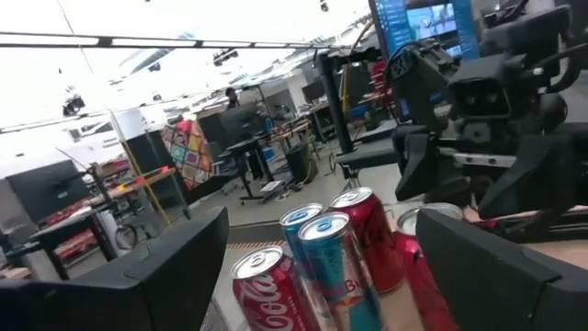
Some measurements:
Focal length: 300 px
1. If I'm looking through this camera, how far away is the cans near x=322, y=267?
approx. 0.9 feet
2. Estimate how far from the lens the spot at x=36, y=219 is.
approx. 7.9 feet
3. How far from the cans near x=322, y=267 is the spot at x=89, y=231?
approx. 11.6 feet
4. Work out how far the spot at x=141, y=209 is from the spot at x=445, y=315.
approx. 13.8 feet
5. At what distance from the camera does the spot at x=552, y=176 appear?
approx. 0.7 feet
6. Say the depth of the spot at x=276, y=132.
approx. 16.1 feet
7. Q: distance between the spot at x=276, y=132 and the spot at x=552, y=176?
approx. 15.6 feet
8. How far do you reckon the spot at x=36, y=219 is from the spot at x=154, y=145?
approx. 8.1 feet
